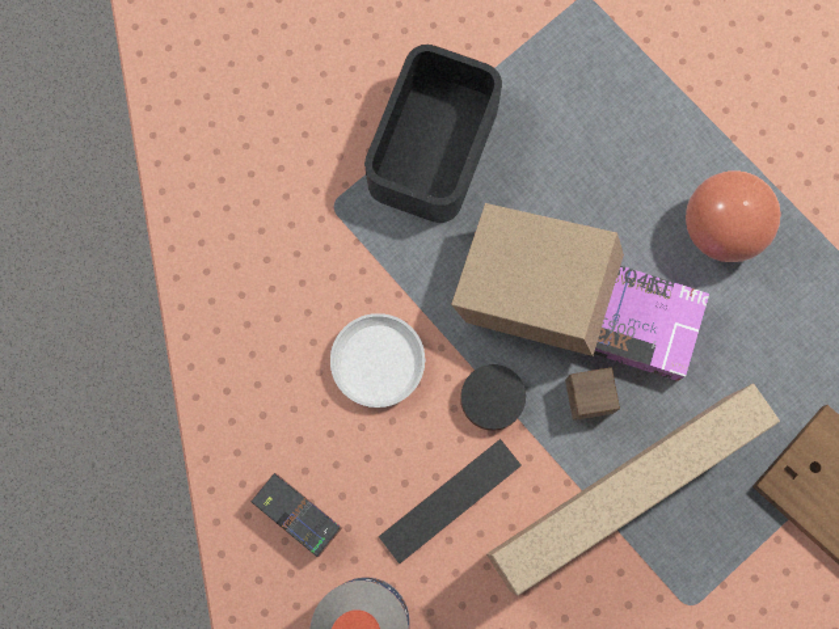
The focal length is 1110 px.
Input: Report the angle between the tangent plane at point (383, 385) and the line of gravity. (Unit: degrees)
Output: 90
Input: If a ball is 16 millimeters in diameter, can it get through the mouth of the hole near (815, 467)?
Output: no
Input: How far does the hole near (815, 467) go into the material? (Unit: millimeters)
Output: 10
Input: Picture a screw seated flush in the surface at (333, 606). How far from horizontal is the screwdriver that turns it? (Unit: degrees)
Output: 36
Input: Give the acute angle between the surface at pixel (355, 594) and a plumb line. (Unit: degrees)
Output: 36
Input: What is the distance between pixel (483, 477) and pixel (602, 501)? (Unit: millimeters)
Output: 105
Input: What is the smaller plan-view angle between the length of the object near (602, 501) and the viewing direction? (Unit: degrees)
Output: 59
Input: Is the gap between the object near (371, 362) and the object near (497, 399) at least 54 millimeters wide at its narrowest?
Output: no
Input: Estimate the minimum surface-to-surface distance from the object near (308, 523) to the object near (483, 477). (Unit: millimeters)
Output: 26
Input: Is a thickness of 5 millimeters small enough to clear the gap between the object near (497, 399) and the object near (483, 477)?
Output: yes
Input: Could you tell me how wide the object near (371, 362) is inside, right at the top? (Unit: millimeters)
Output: 65
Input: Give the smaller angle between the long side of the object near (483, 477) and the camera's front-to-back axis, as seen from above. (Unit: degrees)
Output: 53
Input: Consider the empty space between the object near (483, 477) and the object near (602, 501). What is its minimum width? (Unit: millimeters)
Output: 33
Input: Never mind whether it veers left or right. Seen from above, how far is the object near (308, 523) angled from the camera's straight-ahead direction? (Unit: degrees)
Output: 50
